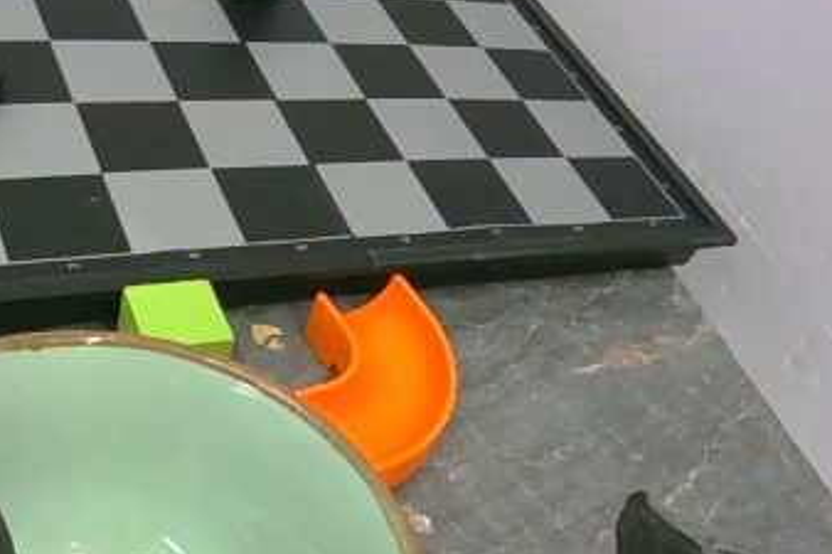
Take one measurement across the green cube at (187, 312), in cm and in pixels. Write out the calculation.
True size ≈ 3.0 cm
Edges: (123, 296), (228, 323)
Size in pixels = √((228 - 123)² + (323 - 296)²) = 108 px
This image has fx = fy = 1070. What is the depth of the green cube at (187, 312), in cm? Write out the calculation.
Distance from the camera = focal length · true size / size in pixels = 1070 · 3.0 / 108 = 29.7 cm
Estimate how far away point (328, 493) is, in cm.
20.3
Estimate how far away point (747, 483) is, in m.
0.340
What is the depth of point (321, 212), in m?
0.340
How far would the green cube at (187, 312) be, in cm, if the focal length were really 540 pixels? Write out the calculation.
Distance from the camera = focal length · true size / size in pixels = 540 · 3.0 / 108 = 15.0 cm
